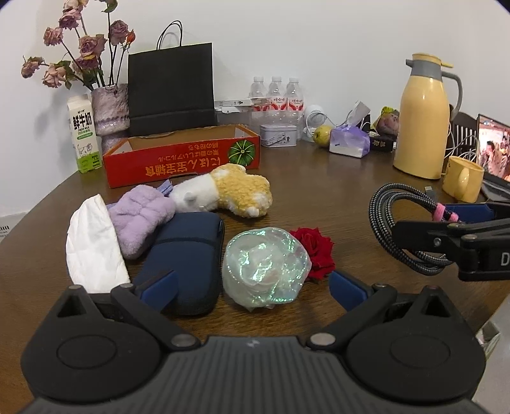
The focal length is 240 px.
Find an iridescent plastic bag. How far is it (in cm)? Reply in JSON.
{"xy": [266, 265], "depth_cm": 14.7}
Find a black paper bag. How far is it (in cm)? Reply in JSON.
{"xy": [171, 82], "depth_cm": 56.1}
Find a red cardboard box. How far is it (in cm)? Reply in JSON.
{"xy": [140, 160], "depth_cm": 41.5}
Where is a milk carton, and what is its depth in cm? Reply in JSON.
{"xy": [82, 127], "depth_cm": 51.0}
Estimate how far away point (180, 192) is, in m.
0.284
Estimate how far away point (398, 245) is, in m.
0.136
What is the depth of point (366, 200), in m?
0.357
